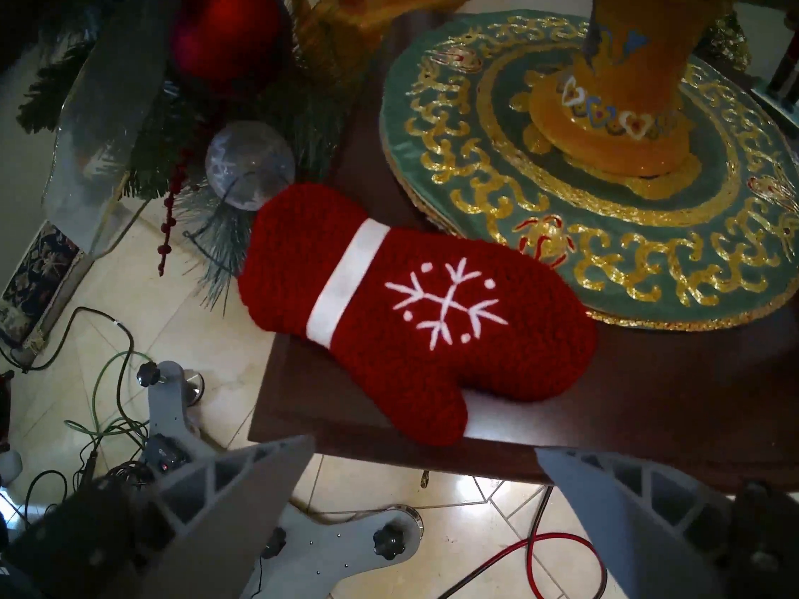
(1) Before I do anything, I need to know how wide the red mitten is.
1. 6.5 cm
2. 10.5 cm
3. 17.0 cm
4. 27.3 cm
Solution: 1
(2) Who is nearer to the camera, the red mitten or the green-and-gold plate?
1. the green-and-gold plate
2. the red mitten
Solution: 2
(3) So how long's the red mitten?
1. 6.2 cm
2. 17.1 cm
3. 8.7 cm
4. 12.2 cm
Solution: 4
